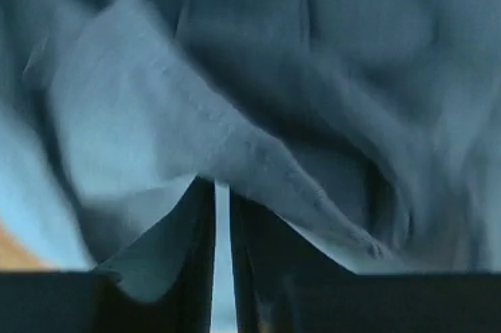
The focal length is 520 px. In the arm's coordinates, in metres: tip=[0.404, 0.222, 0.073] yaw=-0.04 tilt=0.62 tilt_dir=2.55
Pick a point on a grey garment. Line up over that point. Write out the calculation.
Grey garment: at (341, 4)
Where the gripper would land: (277, 120)
Offset right in the image ≈ 0.012 m
Offset up in the image ≈ 0.037 m
Image right, in the arm's axes = (cos(yaw), sin(yaw)) = (cos(-0.04), sin(-0.04)) = (0.999, -0.040)
Image up, in the arm's axes = (-sin(yaw), cos(yaw)) = (0.040, 0.999)
Move = offset right × image right + offset up × image up = 0.012 × (0.999, -0.040) + 0.037 × (0.040, 0.999) = (0.013, 0.036) m
New position = tip + move = (0.404, 0.222) + (0.013, 0.036) = (0.417, 0.258) m
Distance to move = √(0.013² + 0.036²) = 0.038 m
Already lined up (within 0.02 m)? 0.038 ≥ 0.02, so no
